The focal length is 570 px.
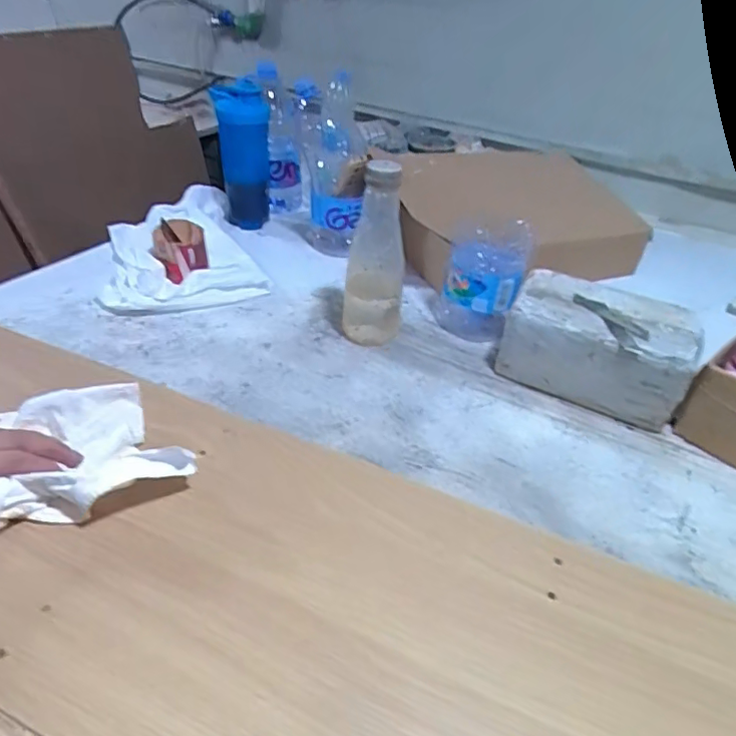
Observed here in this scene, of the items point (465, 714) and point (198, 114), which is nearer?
point (465, 714)

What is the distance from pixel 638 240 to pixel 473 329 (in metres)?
0.360

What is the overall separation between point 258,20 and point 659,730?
5.319ft

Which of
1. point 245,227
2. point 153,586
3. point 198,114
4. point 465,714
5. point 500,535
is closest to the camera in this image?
point 465,714

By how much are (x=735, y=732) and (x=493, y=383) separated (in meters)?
0.418

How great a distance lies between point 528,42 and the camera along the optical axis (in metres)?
1.336

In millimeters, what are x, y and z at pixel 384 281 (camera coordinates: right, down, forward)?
(20, -107, 697)

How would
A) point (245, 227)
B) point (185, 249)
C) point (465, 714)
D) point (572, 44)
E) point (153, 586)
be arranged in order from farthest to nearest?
1. point (572, 44)
2. point (245, 227)
3. point (185, 249)
4. point (153, 586)
5. point (465, 714)

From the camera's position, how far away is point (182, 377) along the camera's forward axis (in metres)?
0.663

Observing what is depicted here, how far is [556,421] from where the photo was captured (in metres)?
0.648

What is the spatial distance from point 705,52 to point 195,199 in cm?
127.0

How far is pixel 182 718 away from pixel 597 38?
1.553 m

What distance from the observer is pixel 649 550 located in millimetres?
519

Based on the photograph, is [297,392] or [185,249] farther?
[185,249]

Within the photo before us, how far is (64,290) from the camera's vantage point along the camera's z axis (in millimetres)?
795

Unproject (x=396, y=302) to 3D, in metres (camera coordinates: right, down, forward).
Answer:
(0.036, -0.083, 0.715)

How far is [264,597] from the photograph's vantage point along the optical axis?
387 mm

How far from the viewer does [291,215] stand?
1.088 metres

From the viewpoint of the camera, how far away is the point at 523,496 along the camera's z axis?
56.1cm

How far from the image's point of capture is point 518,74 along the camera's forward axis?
4.693ft

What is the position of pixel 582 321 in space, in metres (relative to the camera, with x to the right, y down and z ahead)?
(0.241, -0.053, 0.639)

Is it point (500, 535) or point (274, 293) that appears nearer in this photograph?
point (500, 535)

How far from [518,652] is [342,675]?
0.115 meters
